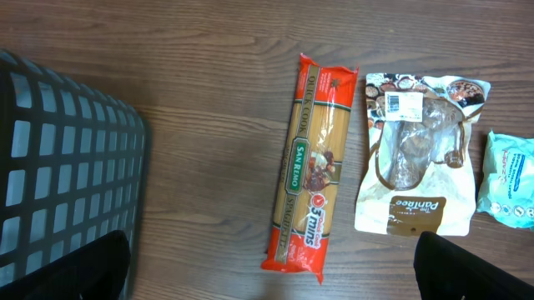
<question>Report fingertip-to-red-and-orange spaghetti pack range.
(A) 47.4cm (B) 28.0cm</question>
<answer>(B)</answer>
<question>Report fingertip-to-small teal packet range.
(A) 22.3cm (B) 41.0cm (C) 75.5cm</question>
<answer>(B)</answer>
